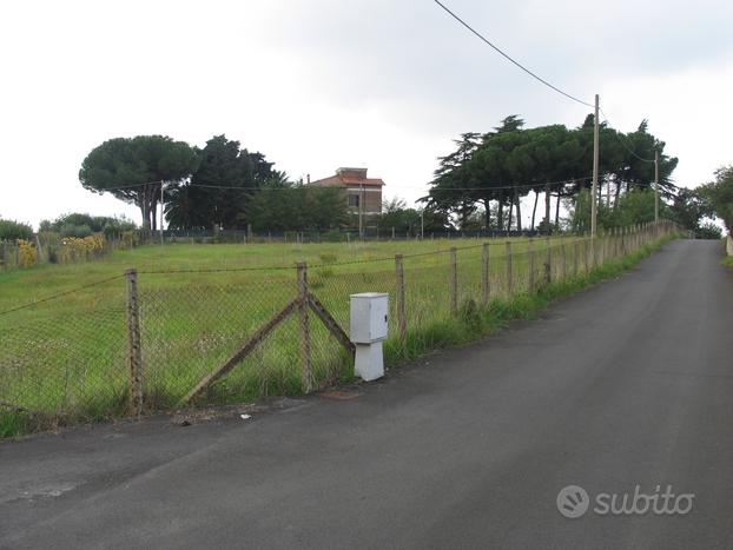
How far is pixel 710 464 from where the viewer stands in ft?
15.9

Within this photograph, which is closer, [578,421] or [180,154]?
[578,421]

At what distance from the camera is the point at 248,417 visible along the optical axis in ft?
20.0

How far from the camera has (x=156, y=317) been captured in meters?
12.1

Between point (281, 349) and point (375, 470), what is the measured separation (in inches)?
127

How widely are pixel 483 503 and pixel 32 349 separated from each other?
801 centimetres

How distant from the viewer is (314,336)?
7.93 metres

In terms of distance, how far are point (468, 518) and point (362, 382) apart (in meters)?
3.64

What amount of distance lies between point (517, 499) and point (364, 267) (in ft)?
75.2

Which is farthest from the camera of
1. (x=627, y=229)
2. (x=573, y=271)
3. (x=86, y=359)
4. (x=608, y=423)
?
(x=627, y=229)

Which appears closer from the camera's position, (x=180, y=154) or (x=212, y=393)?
(x=212, y=393)

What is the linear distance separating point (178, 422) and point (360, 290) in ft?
25.0

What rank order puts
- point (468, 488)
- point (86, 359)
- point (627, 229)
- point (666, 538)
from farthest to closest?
point (627, 229) → point (86, 359) → point (468, 488) → point (666, 538)

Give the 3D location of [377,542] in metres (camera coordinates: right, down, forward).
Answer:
(0.06, 1.49, 3.65)

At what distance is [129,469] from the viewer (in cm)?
477

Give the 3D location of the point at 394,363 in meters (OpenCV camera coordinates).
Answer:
(0.36, 1.15, 8.54)

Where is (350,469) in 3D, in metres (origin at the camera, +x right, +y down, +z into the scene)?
(-0.12, 1.42, 4.78)

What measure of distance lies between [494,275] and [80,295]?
12094 millimetres

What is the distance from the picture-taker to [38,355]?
8.97 m

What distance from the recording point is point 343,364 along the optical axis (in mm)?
7645

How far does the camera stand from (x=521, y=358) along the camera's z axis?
29.9 ft

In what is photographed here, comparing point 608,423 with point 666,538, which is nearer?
point 666,538

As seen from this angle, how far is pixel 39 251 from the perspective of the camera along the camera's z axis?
1346 inches
